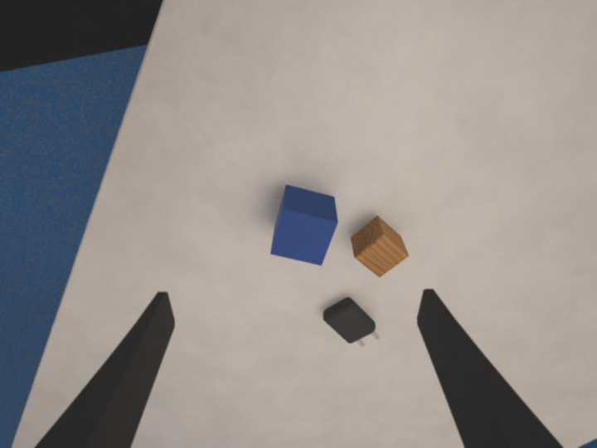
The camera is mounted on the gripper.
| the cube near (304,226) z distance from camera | 0.261 meters. |
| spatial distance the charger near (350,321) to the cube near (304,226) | 0.138 meters. |
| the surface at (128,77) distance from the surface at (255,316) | 0.804 meters. |
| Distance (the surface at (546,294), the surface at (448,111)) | 0.225 meters. |
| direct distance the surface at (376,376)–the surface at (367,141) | 0.293 meters. |
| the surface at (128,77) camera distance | 0.889 meters. |
